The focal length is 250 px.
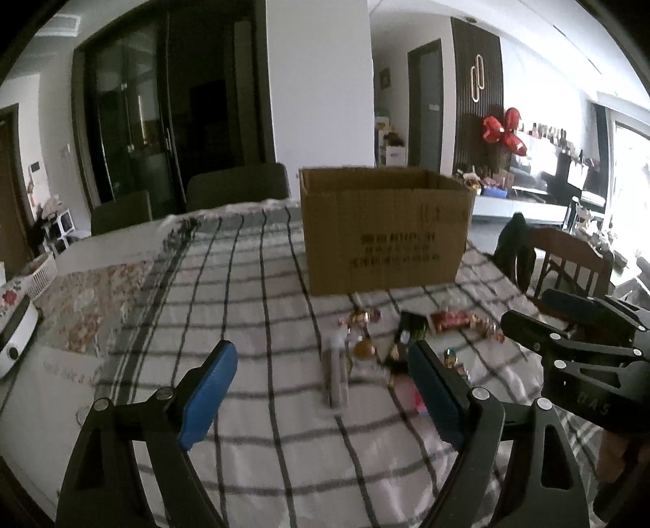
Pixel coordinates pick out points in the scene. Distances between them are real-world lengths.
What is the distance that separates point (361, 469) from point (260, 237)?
0.470 m

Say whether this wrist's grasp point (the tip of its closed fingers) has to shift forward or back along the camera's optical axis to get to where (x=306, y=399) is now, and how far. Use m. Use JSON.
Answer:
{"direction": "forward", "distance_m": 0.096}

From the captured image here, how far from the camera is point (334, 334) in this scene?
28.0cm

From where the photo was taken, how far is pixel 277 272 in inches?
16.19

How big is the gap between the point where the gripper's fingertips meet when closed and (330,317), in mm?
192

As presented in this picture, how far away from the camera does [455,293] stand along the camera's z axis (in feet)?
1.121

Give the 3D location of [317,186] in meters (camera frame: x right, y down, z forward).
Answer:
(-0.008, -0.149, 0.396)

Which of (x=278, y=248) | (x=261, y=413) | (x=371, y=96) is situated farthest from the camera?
(x=371, y=96)

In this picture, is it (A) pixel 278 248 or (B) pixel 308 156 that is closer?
(A) pixel 278 248

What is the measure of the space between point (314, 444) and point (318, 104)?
4.915 ft

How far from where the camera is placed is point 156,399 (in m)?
0.065

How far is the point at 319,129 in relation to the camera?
1266 millimetres

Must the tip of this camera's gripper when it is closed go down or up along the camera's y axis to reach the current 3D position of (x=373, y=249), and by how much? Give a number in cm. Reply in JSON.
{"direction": "up", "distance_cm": 6.9}

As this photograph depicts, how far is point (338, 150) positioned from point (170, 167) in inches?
44.35

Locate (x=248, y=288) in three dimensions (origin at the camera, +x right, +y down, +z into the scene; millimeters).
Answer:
(-116, 19, 379)

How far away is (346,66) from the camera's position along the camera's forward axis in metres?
1.049

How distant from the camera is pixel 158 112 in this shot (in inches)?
44.08

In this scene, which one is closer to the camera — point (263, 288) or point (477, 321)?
point (477, 321)

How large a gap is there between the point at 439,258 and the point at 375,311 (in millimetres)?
125

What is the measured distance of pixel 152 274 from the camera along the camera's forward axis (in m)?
0.431

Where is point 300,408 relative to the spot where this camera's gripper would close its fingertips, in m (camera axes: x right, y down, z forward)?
(-0.021, 0.093, 0.088)

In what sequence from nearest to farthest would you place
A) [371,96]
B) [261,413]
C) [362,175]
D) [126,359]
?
[261,413], [126,359], [362,175], [371,96]

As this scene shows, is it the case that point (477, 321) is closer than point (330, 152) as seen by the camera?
Yes

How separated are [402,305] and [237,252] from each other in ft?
1.068

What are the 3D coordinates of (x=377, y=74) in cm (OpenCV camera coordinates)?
(97.6, -354.8, 324.6)

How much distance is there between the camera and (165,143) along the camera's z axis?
124.9cm

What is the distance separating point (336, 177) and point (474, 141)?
254.2cm
